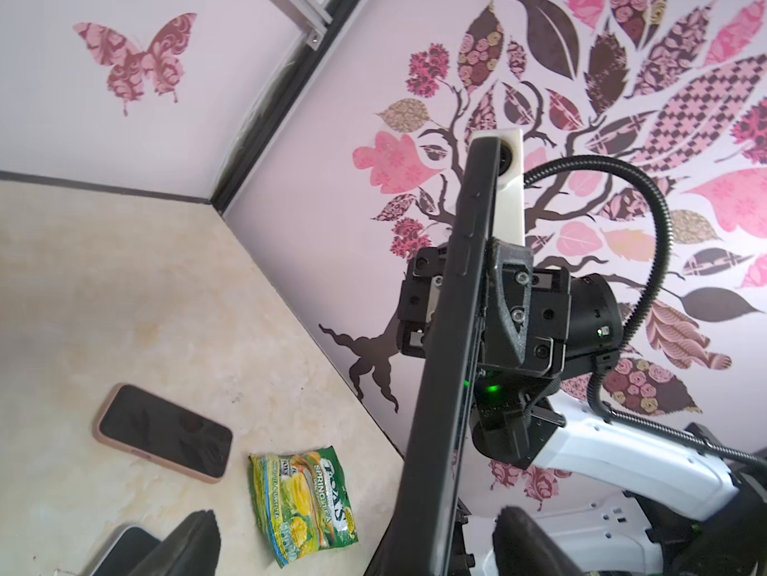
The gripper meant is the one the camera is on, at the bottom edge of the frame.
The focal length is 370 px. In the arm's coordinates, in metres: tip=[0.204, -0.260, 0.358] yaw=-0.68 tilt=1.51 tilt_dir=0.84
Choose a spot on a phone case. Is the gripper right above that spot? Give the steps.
Phone case: pixel (100, 437)
Spot straight below the gripper: (350, 535)
Gap right in the picture ≈ -0.069 m
Gap up in the picture ≈ 0.224 m
Picture right, in the arm's axes = (cos(yaw), sin(yaw)) = (cos(-0.68), sin(-0.68)) = (0.778, -0.629)
Picture up, in the arm's axes = (-sin(yaw), cos(yaw)) = (0.629, 0.778)
Move = gap right * picture right + gap up * picture up = -0.069 * (0.778, -0.629) + 0.224 * (0.629, 0.778) = (0.087, 0.218) m
New position = tip + move = (0.204, -0.260) + (0.087, 0.218) = (0.291, -0.042) m
Distance to move = sqrt(0.087^2 + 0.218^2) = 0.235 m
Lined up (within 0.02 m)? 0.235 >= 0.02, so no
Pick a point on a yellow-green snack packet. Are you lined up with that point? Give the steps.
Yellow-green snack packet: pixel (301, 505)
Spot straight below the gripper: (350, 535)
Gap right in the picture ≈ 0.169 m (as if seen from straight overhead; perspective puts the point's pixel left of the landing spot)
Gap up in the picture ≈ 0.237 m
Picture right, in the arm's axes = (cos(yaw), sin(yaw)) = (cos(-0.68), sin(-0.68)) = (0.778, -0.629)
Picture up, in the arm's axes = (-sin(yaw), cos(yaw)) = (0.629, 0.778)
Move = gap right * picture right + gap up * picture up = 0.169 * (0.778, -0.629) + 0.237 * (0.629, 0.778) = (0.281, 0.078) m
New position = tip + move = (0.204, -0.260) + (0.281, 0.078) = (0.485, -0.182) m
Distance to move = sqrt(0.281^2 + 0.078^2) = 0.292 m
Lined up (within 0.02 m)? 0.292 >= 0.02, so no
